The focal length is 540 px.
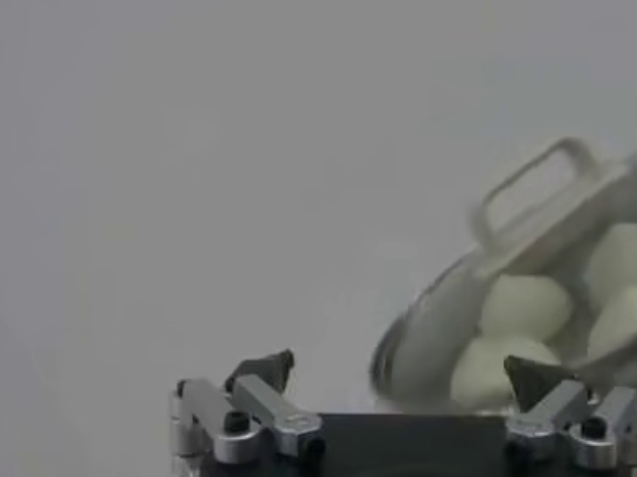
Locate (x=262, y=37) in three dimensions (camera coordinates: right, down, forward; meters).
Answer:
(-0.063, -0.236, 0.641)

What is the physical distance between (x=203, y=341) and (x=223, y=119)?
0.852 ft

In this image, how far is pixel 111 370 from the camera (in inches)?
25.58

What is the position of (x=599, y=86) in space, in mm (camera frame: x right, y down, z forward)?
(336, -182, 608)

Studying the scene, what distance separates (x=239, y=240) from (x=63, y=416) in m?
0.279

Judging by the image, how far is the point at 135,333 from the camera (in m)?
0.650

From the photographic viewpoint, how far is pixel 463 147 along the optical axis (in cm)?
62.9

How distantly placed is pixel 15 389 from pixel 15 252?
153 mm

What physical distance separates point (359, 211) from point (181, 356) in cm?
26.6

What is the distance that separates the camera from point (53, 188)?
2.132ft

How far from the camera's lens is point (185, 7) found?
64.6 centimetres

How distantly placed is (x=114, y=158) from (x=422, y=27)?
389 millimetres

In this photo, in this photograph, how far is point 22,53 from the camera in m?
0.653

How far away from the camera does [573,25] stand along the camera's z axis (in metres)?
0.606

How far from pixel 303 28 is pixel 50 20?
29.1 centimetres

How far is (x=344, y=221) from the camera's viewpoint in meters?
0.650

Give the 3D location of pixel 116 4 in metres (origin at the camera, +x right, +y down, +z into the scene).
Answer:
(-0.232, -0.272, 0.652)

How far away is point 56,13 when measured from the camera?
65.3cm
